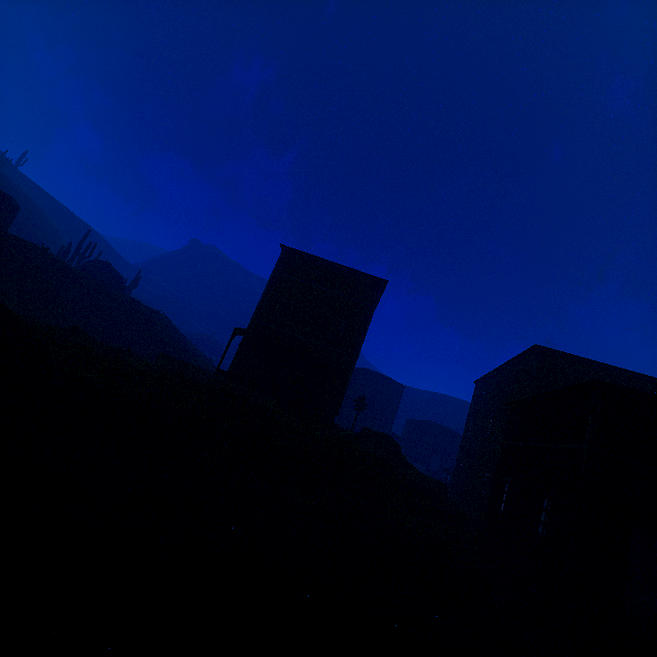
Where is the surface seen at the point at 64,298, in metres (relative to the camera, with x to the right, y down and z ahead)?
(-21.56, -2.47, 26.80)

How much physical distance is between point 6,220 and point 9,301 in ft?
54.9

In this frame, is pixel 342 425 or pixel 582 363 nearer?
pixel 582 363

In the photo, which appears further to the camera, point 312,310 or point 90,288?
point 90,288

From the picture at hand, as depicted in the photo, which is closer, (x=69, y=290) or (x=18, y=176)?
(x=69, y=290)

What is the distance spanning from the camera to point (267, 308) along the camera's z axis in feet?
77.9

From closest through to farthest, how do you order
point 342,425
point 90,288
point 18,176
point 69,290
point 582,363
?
point 582,363
point 69,290
point 90,288
point 342,425
point 18,176

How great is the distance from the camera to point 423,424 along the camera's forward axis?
169ft

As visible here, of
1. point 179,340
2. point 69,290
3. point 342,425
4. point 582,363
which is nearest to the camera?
point 582,363

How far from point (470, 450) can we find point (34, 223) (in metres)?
69.2

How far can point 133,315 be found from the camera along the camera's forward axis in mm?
34438

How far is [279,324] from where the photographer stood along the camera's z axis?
23438 mm

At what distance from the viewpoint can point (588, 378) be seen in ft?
61.2

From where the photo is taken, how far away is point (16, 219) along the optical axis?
49.1 metres

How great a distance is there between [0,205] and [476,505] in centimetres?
4906

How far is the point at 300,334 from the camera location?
23.3m

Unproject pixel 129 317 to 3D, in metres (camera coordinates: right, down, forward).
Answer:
(-20.35, -1.10, 33.66)

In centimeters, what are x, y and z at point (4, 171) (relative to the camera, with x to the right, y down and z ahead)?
(-6282, -3037, 6372)

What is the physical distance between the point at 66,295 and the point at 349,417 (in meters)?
36.4

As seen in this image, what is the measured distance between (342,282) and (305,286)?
108 inches

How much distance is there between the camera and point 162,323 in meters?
38.0

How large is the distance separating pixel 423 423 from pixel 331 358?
3460cm

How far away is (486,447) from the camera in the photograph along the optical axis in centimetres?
2342
